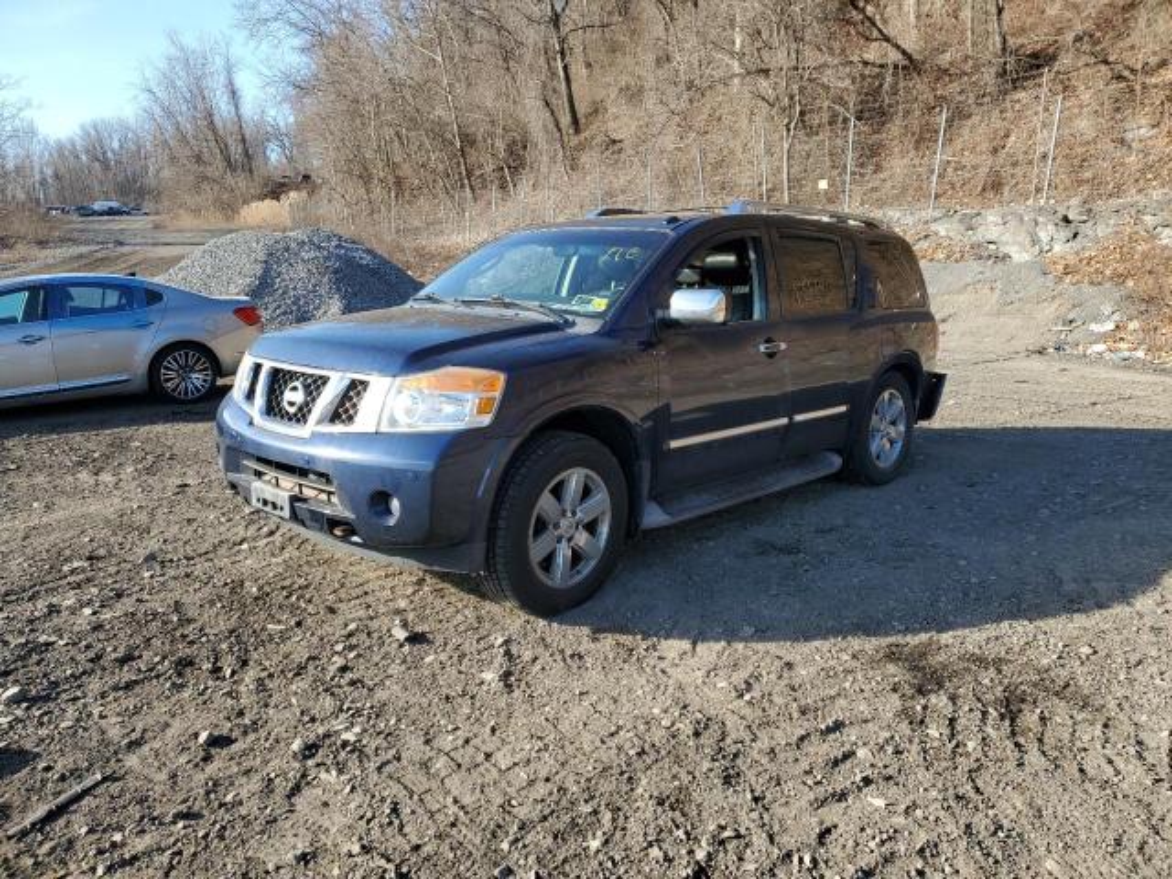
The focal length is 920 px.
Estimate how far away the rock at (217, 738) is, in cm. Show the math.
Edges: (196, 742), (234, 739)
Real size ≈ 13.5 cm
Apparent size = sqrt((234 - 196)^2 + (742 - 739)^2) = 38 px
Distance from the camera = focal length * real size / apparent size = 920 * 13.5 / 38 = 326.8 cm
